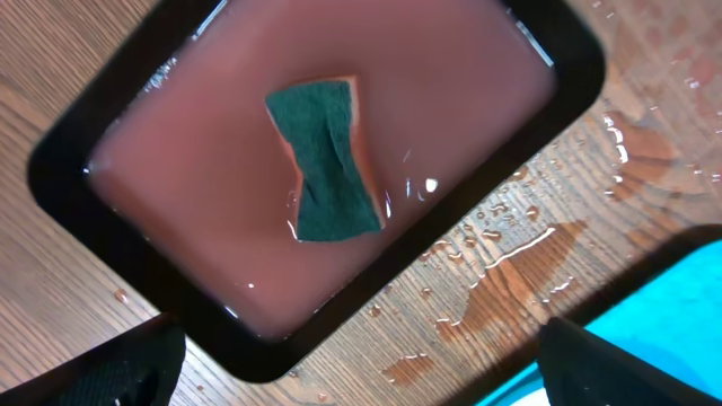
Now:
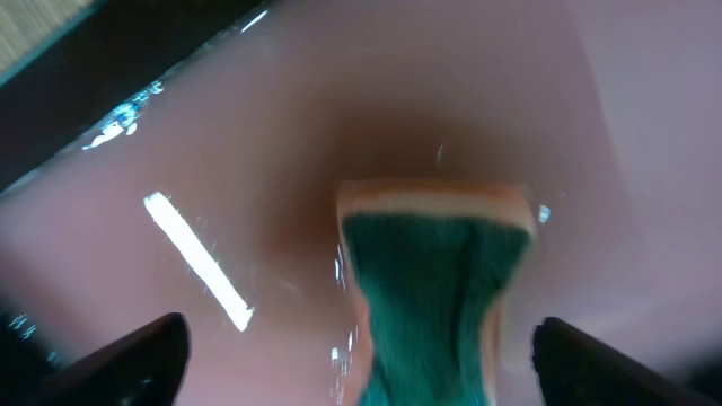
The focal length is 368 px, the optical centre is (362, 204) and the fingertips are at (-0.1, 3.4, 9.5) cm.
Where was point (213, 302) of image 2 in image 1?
[227, 184]
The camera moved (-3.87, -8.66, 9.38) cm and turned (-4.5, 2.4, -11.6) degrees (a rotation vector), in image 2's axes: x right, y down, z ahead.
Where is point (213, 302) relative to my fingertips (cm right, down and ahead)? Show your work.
Same point in image 1: (227, 184)
Lens distortion: small
Corrected for the turn = (227, 184) rotated by (4.5, -2.4, 11.6) degrees = (218, 125)
Parallax in y = 125 - 302 = -177 px
Pixels from centre = 125 - 204 = -79 px
Depth = (focal length * move down - pixels from centre * move ahead) / parallax = (368 * (-8.66) - (-79) * 9.38) / (-177) = (-3186.88 - (-741.02)) / (-177) = -2445.86 / (-177) = 13.8 cm
Right of the camera = (x - centre x) * depth / focal length = (213 - 362) * 13.8 / 368 = -5.6 cm
Down from the camera = (y - centre y) * depth / focal length = (302 - 204) * 13.8 / 368 = 3.7 cm
Offset = (right, down, depth) - fingertips = (-5.6, 3.7, 13.8) - (-0.1, 3.4, 9.5) = (-5.5, 0.3, 4.3) cm
Between the fingers? no
